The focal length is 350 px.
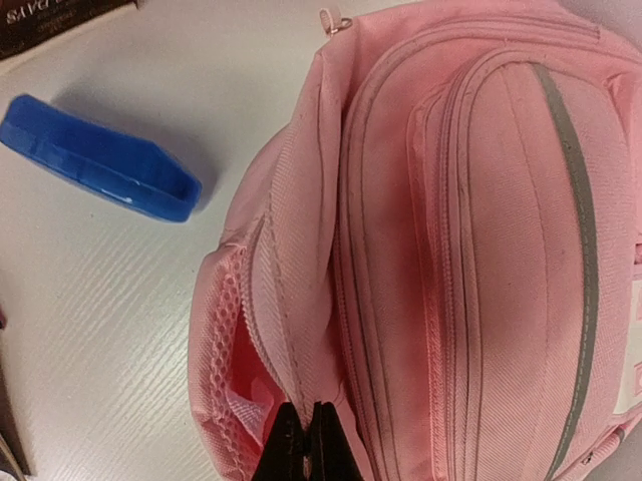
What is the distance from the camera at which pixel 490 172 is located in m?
0.15

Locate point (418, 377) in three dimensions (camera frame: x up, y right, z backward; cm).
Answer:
(-6.5, 5.0, -15.0)

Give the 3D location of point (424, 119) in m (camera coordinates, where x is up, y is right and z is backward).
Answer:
(0.064, 0.059, -0.169)

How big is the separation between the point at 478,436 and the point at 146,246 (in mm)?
225

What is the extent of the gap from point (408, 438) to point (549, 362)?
8.0cm

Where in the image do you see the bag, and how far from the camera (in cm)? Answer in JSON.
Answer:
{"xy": [482, 220], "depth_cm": 15.0}

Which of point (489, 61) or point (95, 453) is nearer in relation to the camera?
point (489, 61)

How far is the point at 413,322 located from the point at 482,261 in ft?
0.14

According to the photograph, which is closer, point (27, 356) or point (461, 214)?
point (461, 214)

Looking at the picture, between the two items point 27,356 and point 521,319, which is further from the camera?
point 27,356

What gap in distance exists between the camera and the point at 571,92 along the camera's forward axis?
0.525ft

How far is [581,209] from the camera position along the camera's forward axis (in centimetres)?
14.3

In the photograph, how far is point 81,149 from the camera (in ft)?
0.51

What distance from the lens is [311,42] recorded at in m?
0.22

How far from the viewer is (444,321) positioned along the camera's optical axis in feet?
0.49

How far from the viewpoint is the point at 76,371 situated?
20.5 cm

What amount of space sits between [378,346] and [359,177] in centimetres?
7.7

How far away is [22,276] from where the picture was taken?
0.20m
